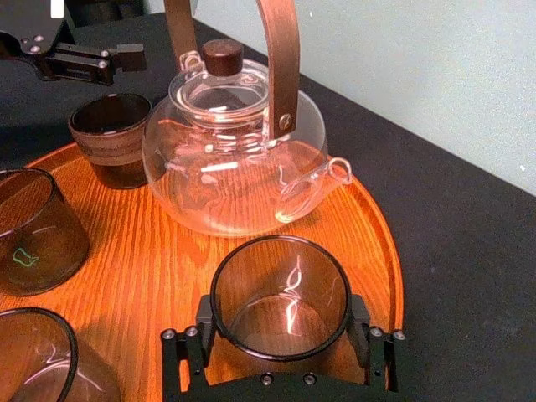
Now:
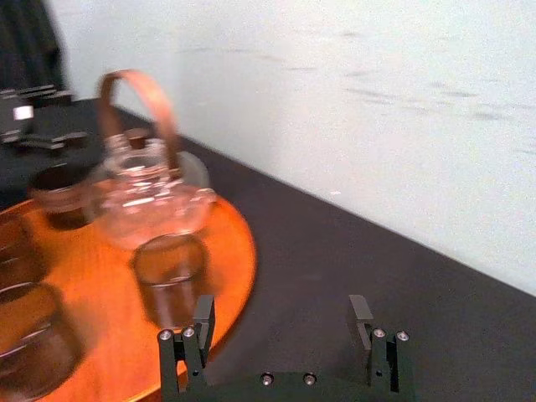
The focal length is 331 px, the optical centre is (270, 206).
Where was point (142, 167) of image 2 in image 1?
[228, 109]
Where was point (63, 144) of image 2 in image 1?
[113, 61]
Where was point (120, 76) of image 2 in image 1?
out of view
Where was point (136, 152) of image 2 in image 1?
[219, 80]
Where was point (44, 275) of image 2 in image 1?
[86, 258]
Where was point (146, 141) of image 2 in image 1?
[235, 62]
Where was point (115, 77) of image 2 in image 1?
out of view
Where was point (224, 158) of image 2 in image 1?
[337, 97]
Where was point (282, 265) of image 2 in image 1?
[443, 296]
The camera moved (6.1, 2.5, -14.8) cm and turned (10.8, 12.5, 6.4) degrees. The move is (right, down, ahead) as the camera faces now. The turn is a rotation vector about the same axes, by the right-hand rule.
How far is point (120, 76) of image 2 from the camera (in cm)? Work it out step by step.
Match in image 1: out of view, so can't triangulate
Depth ≈ 32.4 cm
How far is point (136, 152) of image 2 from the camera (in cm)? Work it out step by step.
Match in image 1: (219, 80)
Lens distortion: small
Without the rotation = (219, 80) rotated by (-10.8, -12.5, -6.4) degrees = (135, 152)
Parallax in x = 135 − 136 = -1 px, too small to triangulate
Depth ≈ 36.0 cm
